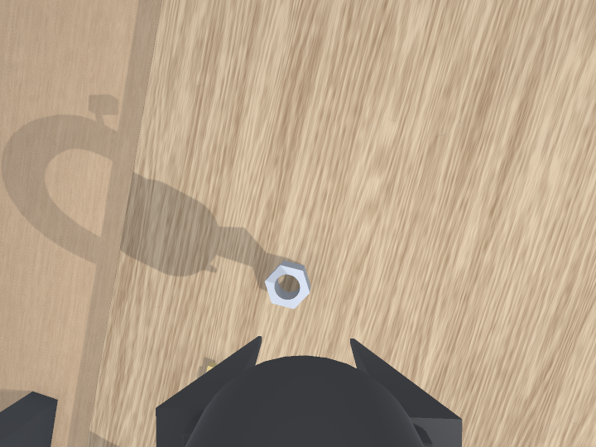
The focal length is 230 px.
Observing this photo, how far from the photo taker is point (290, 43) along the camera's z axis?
0.738 feet

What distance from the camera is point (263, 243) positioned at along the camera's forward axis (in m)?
0.24

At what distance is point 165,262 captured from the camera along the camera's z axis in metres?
0.25

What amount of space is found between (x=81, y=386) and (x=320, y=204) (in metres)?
1.40

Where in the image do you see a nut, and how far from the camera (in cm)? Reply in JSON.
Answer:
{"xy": [283, 295], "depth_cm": 23.2}

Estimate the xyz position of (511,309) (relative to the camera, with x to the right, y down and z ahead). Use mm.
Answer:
(204, 82, 222)

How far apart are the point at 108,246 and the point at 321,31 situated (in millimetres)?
1084

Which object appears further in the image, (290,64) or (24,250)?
(24,250)

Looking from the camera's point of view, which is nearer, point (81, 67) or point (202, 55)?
point (202, 55)

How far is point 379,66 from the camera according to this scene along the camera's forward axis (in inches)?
8.60

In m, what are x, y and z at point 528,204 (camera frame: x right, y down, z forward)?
(0.213, -0.017, 0.214)

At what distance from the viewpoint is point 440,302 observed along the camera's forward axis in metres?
0.23

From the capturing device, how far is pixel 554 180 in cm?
21.1

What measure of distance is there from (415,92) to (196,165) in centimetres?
22.5

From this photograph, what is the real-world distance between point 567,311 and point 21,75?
164.2 cm

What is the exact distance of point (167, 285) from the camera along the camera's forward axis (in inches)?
10.07

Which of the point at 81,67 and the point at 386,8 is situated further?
the point at 81,67

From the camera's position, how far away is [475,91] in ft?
0.70
